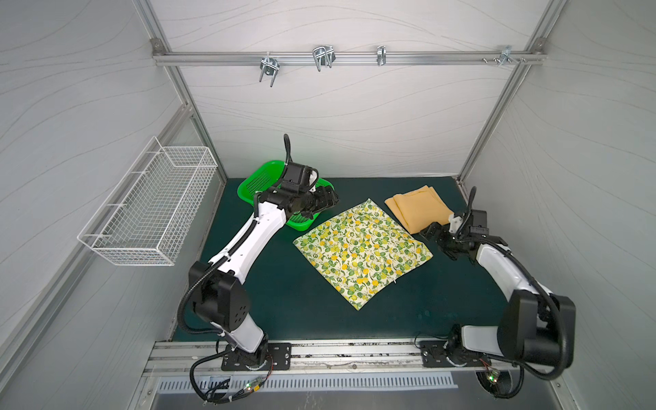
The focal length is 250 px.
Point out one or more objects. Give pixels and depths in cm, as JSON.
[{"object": "white vent strip", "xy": [229, 386], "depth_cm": 70.9}]
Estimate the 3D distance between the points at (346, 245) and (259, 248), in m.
0.528
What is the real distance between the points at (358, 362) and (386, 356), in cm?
8.9
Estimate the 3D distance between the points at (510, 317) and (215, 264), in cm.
55.1
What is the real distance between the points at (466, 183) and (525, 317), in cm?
95.6
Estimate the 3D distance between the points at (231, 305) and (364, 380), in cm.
51.5
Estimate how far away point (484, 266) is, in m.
0.604
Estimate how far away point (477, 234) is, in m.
0.652
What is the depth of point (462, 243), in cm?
67.7
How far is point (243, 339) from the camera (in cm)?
57.1
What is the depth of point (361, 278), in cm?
90.2
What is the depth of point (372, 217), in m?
1.079
